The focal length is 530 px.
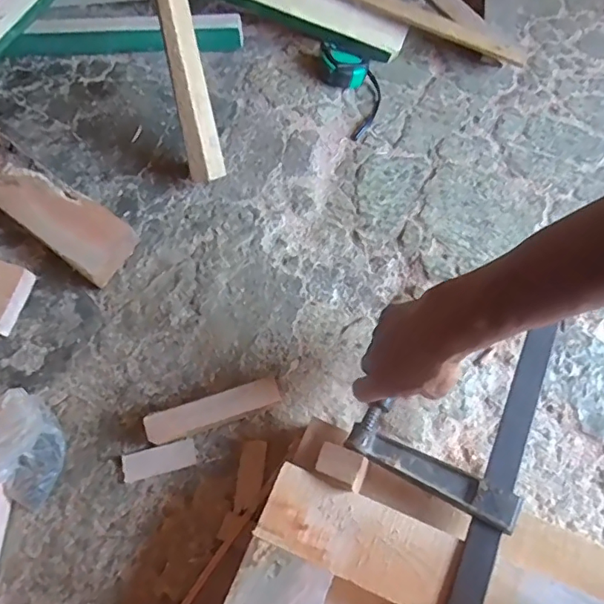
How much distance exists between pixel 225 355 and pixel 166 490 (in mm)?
163

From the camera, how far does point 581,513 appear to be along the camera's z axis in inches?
22.48

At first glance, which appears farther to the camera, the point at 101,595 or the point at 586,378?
the point at 586,378

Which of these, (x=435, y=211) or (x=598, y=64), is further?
(x=598, y=64)

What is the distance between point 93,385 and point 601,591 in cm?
55.5

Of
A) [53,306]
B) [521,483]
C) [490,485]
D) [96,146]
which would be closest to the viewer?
[490,485]

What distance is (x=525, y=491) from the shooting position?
0.58 m

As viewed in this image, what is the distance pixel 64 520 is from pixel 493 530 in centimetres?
43.0

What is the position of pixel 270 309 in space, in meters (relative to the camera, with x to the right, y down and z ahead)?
(-0.039, 0.009, 0.657)

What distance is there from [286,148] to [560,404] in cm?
48.3

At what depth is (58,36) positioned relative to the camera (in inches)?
31.94

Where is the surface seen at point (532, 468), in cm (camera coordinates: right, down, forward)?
(25.7, 18.6, 59.3)

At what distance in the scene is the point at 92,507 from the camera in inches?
22.25

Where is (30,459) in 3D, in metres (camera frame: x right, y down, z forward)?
(-0.286, 0.166, 0.559)

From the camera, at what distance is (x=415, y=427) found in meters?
0.60

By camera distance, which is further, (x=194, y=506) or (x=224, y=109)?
(x=224, y=109)

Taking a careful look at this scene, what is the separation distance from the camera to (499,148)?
750mm

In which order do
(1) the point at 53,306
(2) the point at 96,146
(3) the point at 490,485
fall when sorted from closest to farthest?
(3) the point at 490,485
(1) the point at 53,306
(2) the point at 96,146

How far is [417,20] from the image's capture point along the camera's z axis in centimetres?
76.5

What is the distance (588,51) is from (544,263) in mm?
626

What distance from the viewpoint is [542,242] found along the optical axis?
388 mm

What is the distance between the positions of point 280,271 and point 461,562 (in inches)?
14.91

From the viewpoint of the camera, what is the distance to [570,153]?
74.5 centimetres
